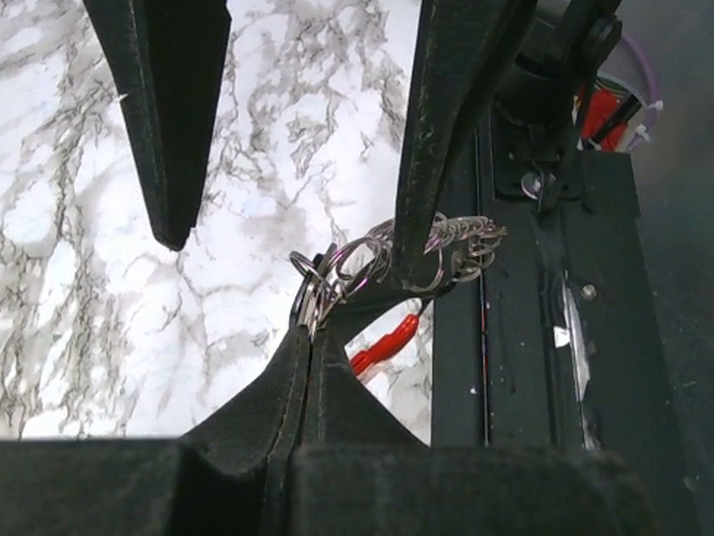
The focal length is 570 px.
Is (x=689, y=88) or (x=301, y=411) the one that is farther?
(x=689, y=88)

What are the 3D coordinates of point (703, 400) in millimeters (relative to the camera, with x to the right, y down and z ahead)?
(232, 89, 387)

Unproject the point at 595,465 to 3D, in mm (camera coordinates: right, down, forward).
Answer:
(14, 12, 34)

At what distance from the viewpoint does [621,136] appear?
0.502m

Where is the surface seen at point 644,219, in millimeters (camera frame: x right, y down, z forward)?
(228, -38, 458)

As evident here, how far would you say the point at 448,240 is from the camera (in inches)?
7.47

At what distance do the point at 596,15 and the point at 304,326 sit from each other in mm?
346

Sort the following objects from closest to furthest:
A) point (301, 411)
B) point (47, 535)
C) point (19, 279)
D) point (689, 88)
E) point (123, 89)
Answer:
point (47, 535)
point (301, 411)
point (123, 89)
point (19, 279)
point (689, 88)

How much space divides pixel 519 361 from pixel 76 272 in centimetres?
34.0

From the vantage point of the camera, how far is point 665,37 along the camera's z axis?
0.563 m

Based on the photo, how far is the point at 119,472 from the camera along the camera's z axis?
0.032 metres

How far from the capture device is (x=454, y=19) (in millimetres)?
96

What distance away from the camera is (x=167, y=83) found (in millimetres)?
118

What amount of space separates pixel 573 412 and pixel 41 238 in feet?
1.388

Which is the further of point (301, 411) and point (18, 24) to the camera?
point (18, 24)

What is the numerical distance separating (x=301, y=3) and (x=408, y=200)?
0.553 meters

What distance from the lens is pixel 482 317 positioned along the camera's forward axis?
421 millimetres

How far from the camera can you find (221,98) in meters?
0.529

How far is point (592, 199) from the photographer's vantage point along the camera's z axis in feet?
1.529

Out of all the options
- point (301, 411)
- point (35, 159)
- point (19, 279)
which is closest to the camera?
point (301, 411)

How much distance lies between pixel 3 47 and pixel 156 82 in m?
0.589

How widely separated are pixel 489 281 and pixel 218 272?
0.207m

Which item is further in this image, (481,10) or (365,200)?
(365,200)
